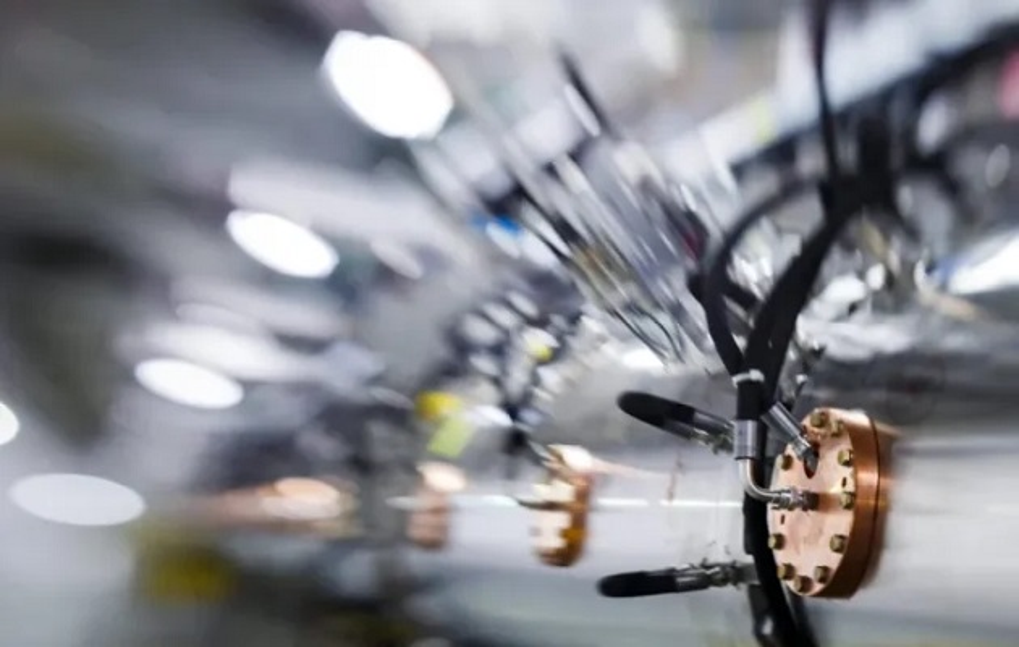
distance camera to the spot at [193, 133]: 61.0 inches
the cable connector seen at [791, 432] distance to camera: 45.6 inches
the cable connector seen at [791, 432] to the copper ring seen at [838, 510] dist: 3.0 inches
